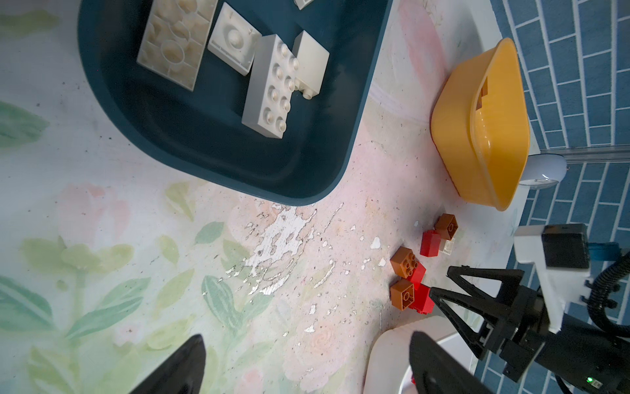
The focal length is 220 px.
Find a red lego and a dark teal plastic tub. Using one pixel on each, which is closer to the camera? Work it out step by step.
Red lego: pixel (430, 247), depth ~ 37.2 cm
Dark teal plastic tub: pixel (184, 126), depth ~ 17.0 cm
Compare the depths: 17.0 < 37.2
Answer: dark teal plastic tub
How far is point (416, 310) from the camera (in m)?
0.368
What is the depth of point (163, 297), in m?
0.182
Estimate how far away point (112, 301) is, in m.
0.164
